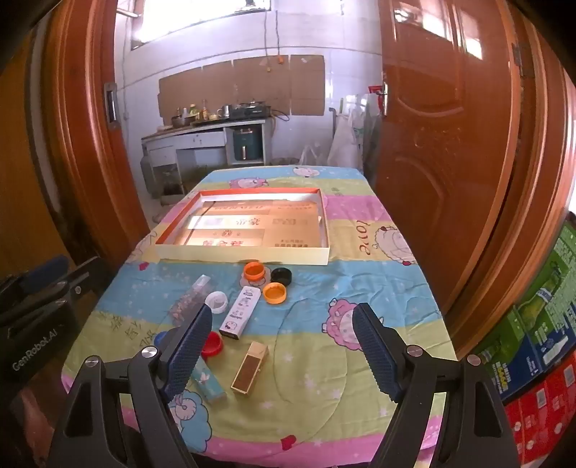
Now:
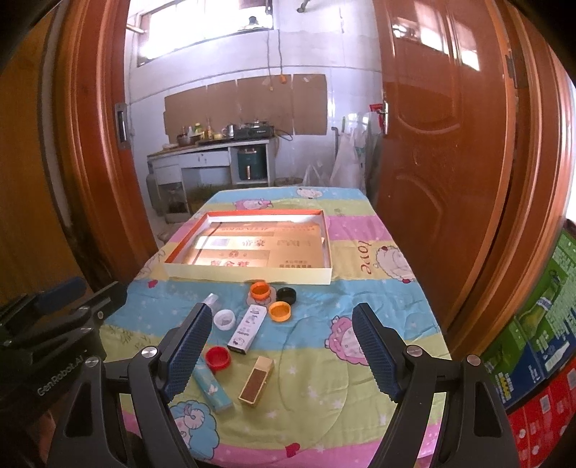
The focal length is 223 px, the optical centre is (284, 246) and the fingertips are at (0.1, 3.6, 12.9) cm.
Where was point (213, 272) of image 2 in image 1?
[205, 252]
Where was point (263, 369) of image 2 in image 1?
[256, 356]
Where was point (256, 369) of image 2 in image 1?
[249, 355]
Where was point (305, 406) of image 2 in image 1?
[302, 396]
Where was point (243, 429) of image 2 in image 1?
[237, 421]
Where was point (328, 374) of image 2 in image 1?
[326, 362]
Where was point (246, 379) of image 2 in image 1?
[239, 366]
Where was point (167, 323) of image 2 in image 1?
[158, 308]
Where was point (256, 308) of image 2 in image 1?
[250, 290]
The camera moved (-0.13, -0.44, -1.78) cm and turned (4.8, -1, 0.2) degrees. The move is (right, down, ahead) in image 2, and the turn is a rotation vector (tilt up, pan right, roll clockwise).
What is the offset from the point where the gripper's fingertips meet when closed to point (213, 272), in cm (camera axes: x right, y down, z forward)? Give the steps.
In image 1: (205, 252)
Lens distortion: small
Corrected for the turn = (205, 252) rotated by (-4.8, 1, -0.2) degrees = (209, 271)
Disparity in x = 209 − 213 = -4 px, too small to triangulate
Depth by eye ≈ 36.3 cm
Right of the camera ≈ -12.0 cm
Down from the camera ≈ 4.3 cm
From the fingertips = (right, down, depth) − fingertips = (-12.0, 4.3, 36.3) − (0.1, 3.6, 12.9) = (-12.1, 0.7, 23.4) cm
Between the fingers? no
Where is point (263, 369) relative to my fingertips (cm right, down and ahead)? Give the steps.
In image 1: (256, 356)
Lens distortion: too large to triangulate
Depth by eye ≈ 21.8 cm
Right of the camera ≈ -2.3 cm
Down from the camera ≈ 13.5 cm
From the fingertips = (right, down, depth) − fingertips = (-2.3, 13.5, 21.8) − (0.1, 3.6, 12.9) = (-2.4, 9.9, 8.9) cm
Between the fingers? no
